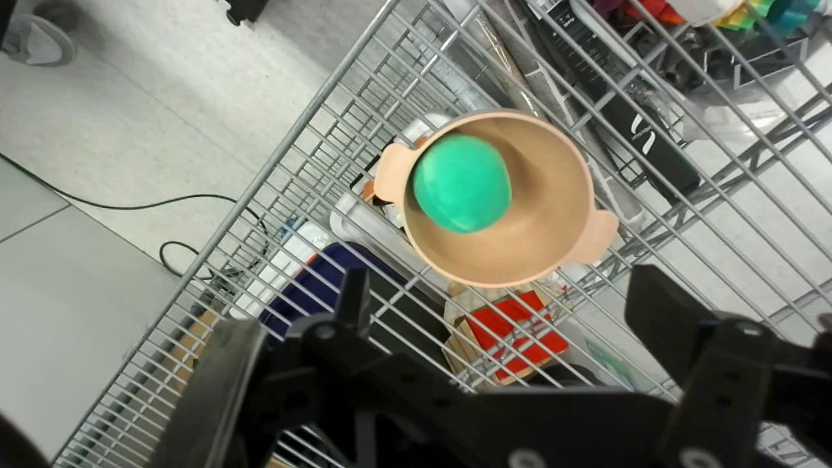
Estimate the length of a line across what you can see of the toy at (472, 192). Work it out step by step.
True size ~ 5.8 cm
Endpoints: (427, 151), (500, 217)
Apparent size = sqrt((500 - 427)**2 + (217 - 151)**2) = 98 px
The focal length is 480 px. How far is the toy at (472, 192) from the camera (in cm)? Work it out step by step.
Distance from the camera = focal length * true size / apparent size = 480 * 5.8 / 98 = 28.4 cm
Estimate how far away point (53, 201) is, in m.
1.186
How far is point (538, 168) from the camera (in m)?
0.288
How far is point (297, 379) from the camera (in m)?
0.110
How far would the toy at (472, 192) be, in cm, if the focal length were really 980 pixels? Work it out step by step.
Distance from the camera = focal length * true size / apparent size = 980 * 5.8 / 98 = 58.0 cm
